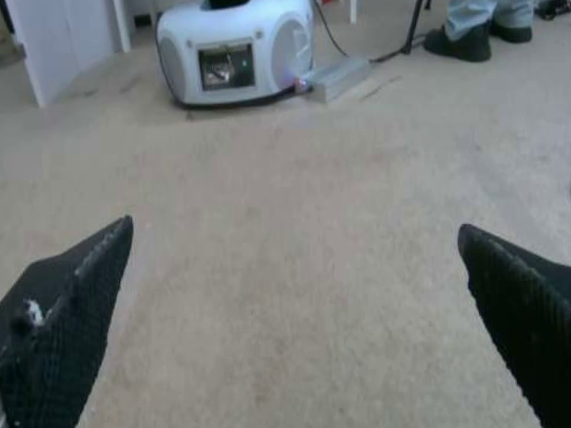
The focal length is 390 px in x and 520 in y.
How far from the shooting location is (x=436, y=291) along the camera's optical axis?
0.621 meters

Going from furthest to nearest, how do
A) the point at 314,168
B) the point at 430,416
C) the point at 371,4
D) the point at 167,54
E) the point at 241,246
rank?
the point at 371,4 → the point at 167,54 → the point at 314,168 → the point at 241,246 → the point at 430,416

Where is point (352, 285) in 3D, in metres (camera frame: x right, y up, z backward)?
(0.108, -0.088, -0.641)

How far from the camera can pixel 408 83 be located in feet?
4.084

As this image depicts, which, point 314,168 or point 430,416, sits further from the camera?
point 314,168

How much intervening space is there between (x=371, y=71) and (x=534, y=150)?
22.28 inches

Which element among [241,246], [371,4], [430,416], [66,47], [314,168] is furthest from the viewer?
[371,4]

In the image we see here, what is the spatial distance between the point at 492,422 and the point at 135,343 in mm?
487

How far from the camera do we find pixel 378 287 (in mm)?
633

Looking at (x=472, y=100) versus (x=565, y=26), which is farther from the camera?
(x=565, y=26)

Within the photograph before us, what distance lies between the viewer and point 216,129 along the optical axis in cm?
110.5

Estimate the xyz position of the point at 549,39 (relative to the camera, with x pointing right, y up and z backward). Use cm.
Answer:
(89.7, 44.7, -142.9)

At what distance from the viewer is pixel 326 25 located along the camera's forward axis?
1756mm

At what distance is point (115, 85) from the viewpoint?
1.470 m

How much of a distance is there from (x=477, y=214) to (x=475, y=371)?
30.2 cm

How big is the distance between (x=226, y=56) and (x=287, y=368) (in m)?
0.793

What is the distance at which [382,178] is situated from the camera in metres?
0.868

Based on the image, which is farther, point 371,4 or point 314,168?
point 371,4

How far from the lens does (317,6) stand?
2127 millimetres

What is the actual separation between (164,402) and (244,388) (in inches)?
4.28

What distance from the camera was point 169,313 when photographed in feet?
2.008

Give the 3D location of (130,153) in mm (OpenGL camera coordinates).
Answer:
(-428, 124, -1036)

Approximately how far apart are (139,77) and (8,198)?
28.23 inches
